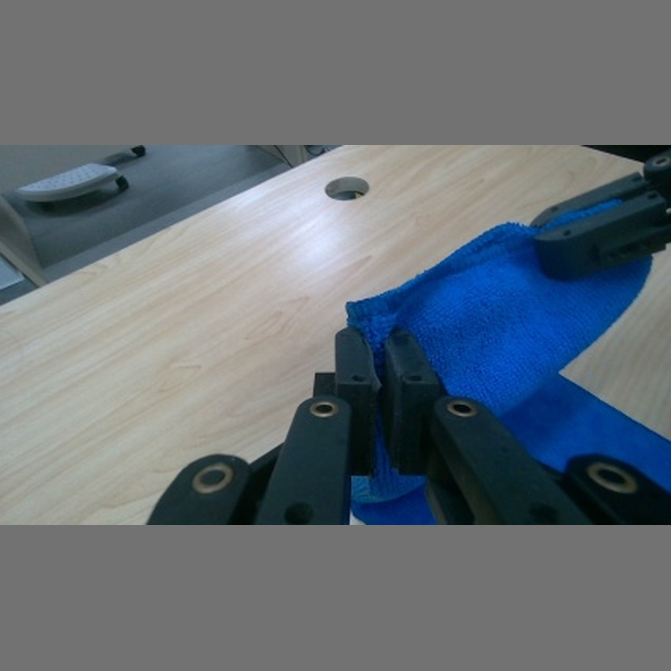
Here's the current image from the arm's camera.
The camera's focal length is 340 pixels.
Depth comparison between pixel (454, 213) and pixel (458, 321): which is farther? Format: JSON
{"answer": "pixel (454, 213)"}

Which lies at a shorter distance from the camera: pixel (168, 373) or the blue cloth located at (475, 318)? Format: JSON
{"answer": "blue cloth located at (475, 318)"}

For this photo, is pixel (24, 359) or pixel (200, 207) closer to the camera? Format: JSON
{"answer": "pixel (24, 359)"}

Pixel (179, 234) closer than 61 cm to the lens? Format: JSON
{"answer": true}

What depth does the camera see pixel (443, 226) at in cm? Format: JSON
{"answer_cm": 32.8}

